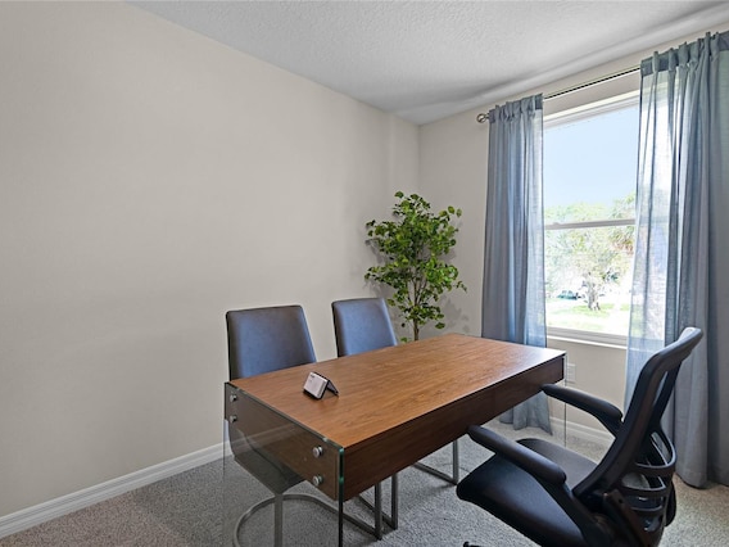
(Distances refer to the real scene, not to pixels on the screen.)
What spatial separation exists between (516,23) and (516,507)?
95.3 inches

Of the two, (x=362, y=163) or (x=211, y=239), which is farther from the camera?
(x=362, y=163)

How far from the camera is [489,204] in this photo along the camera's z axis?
3.18m

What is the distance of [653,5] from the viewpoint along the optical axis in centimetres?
204

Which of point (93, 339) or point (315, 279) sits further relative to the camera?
point (315, 279)

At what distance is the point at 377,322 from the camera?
2387 mm

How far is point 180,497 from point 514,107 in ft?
11.1

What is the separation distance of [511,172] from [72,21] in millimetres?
2828

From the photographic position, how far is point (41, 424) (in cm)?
187

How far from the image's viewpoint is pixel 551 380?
184 centimetres

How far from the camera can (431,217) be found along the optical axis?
3695mm

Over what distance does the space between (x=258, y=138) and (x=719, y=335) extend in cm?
298

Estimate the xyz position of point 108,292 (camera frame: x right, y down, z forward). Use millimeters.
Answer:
(-1329, 97, 2053)

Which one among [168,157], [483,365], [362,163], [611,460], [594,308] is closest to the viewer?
[611,460]

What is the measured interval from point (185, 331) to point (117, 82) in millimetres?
1395

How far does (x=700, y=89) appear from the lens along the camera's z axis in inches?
83.6

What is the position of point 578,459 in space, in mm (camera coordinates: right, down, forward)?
(807, 700, 1455)

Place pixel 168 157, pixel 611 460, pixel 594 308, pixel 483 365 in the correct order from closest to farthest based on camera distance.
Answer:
pixel 611 460 → pixel 483 365 → pixel 168 157 → pixel 594 308

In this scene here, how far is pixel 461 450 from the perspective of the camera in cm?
244

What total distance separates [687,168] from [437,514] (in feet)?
7.54

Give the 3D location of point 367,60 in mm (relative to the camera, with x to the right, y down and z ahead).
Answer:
(23, -1438, 2639)

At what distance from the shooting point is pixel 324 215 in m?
3.07
